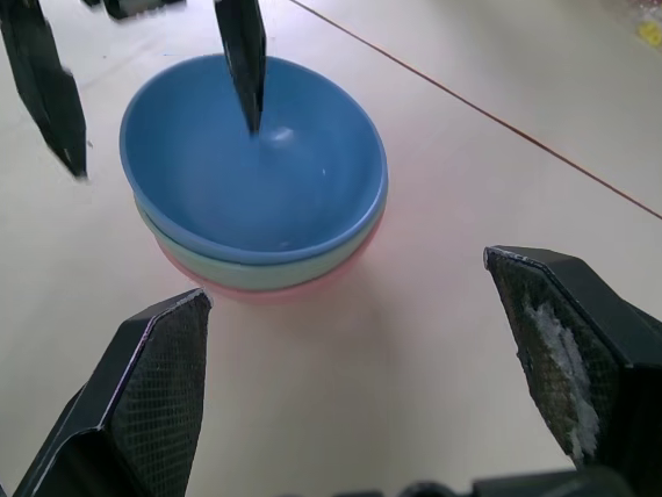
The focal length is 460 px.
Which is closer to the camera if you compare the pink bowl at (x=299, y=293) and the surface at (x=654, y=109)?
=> pink bowl at (x=299, y=293)
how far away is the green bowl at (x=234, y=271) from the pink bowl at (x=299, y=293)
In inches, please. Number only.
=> 1.9
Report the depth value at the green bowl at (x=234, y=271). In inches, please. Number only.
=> 7.8
